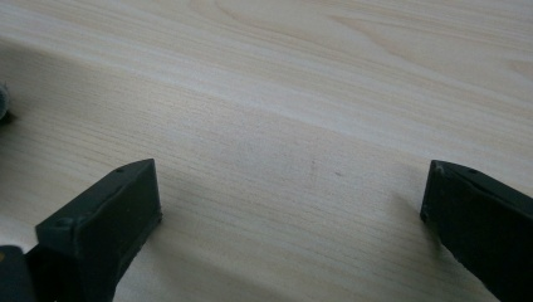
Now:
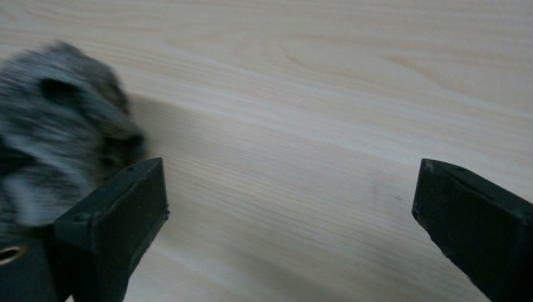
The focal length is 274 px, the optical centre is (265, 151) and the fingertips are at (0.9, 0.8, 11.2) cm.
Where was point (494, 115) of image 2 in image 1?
[439, 85]
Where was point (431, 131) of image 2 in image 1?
[376, 99]
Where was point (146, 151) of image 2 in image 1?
[18, 113]
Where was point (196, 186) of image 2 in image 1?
[87, 160]
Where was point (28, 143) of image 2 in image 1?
out of view
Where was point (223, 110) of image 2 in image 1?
[131, 65]
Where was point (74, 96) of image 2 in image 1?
out of view
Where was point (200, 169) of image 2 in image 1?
[94, 138]
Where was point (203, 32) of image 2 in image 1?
out of view
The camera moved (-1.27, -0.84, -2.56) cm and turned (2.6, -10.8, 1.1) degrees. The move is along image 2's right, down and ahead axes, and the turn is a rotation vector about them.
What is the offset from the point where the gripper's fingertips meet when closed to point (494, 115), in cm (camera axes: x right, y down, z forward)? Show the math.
In image 1: (439, 85)
Lens distortion: small
With the camera's turn undone = (439, 85) rotated by (-2.6, 10.8, -1.1) degrees = (518, 84)
Disparity in y = 84 − 115 = -31 px
Pixels from centre = 84 − 151 = -67 px
Depth = (focal length × move down − pixels from centre × move ahead) / disparity = (274 × (-0.84) − (-67) × (-2.56)) / (-31) = (-230.16 − 171.52) / (-31) = -401.68 / (-31) = 13.0 cm
Right of the camera ≈ 11.0 cm
Down from the camera ≈ -1.8 cm
From the fingertips = (right, down, depth) − fingertips = (11.0, -1.8, 13.0) − (0.9, 0.8, 11.2) = (10.1, -2.6, 1.8) cm
If I closed now, would that point be between the fingertips? no
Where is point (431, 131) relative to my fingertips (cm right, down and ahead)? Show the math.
In image 1: (376, 99)
Lens distortion: small
With the camera's turn undone = (376, 99) rotated by (-2.6, 10.8, -1.1) degrees = (440, 104)
Disparity in y = 104 − 131 = -27 px
Pixels from centre = 104 − 151 = -47 px
Depth = (focal length × move down − pixels from centre × move ahead) / disparity = (274 × (-0.84) − (-47) × (-2.56)) / (-27) = (-230.16 − 120.32) / (-27) = -350.48 / (-27) = 13.0 cm
Right of the camera = (x − centre x) × depth / focal length = (431 − 265) × 13.0 / 274 = 7.9 cm
Down from the camera = (y − centre y) × depth / focal length = (131 − 151) × 13.0 / 274 = -0.9 cm
From the fingertips = (right, down, depth) − fingertips = (7.9, -0.9, 13.0) − (0.9, 0.8, 11.2) = (7.0, -1.7, 1.8) cm
If I closed now, would that point be between the fingertips? no
